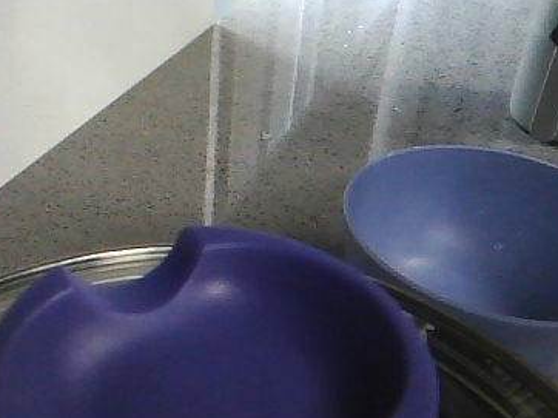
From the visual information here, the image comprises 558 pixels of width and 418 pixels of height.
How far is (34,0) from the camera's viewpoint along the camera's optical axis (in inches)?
18.28

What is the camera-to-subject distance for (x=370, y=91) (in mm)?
650

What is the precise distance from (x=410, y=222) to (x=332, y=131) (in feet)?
0.502

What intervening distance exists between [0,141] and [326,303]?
0.397 m

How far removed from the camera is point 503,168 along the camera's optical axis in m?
0.441

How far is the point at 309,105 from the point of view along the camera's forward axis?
0.618 metres

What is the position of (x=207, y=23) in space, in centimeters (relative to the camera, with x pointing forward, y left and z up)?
(73.8, 7.0, 18.2)

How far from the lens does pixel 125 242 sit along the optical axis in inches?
17.41

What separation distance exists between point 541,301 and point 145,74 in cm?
37.1

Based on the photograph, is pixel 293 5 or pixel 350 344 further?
pixel 293 5

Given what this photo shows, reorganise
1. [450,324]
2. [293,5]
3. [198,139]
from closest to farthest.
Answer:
1. [450,324]
2. [198,139]
3. [293,5]

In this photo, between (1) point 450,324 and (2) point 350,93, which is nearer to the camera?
(1) point 450,324

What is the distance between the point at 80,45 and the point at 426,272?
0.287 meters

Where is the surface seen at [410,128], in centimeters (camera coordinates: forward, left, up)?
(60.2, -10.2, 6.3)

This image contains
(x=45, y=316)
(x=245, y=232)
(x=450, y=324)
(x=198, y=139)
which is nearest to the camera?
(x=45, y=316)

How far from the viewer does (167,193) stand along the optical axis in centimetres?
49.2

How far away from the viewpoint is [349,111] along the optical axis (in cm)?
61.7

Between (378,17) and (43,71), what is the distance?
0.409 m

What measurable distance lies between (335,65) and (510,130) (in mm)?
164

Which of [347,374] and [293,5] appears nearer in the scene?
[347,374]

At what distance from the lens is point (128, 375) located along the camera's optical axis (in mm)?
112

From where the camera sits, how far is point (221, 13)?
2.507ft

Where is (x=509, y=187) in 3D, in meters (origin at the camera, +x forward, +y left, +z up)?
(0.439, -0.127, 0.012)
